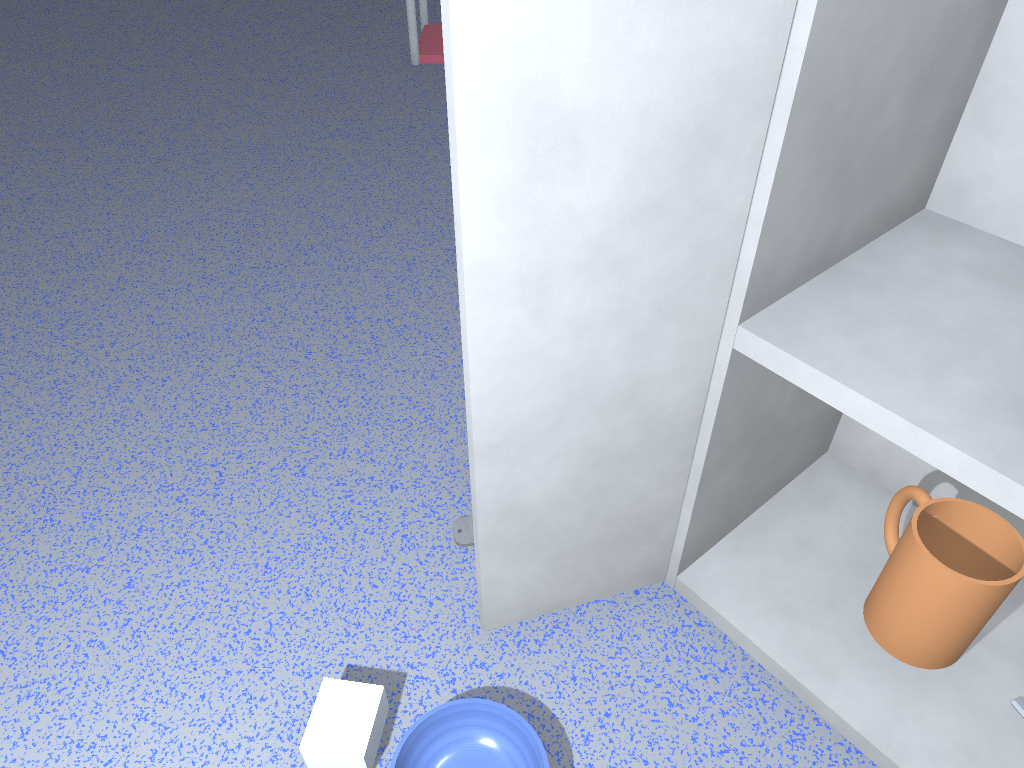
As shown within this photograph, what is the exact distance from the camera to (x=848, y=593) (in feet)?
1.823

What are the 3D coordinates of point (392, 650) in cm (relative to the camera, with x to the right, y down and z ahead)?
(-8.6, 19.3, 54.0)

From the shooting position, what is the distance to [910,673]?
0.509 meters

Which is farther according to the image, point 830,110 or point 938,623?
point 938,623

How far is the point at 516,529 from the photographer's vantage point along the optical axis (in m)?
0.479

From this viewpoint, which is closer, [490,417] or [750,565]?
[490,417]

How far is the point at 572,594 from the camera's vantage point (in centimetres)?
55.1

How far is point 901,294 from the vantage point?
430mm

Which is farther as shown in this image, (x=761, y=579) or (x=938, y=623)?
(x=761, y=579)

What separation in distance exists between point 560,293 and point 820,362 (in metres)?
0.140

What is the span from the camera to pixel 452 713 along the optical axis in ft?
1.589

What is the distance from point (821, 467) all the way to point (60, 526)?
649 millimetres

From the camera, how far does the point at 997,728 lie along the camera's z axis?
0.481 meters

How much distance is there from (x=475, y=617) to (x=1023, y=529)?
411 mm

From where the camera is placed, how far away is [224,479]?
66.3cm

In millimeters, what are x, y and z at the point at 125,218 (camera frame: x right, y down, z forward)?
(-525, -225, 1014)

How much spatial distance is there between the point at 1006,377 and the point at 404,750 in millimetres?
401
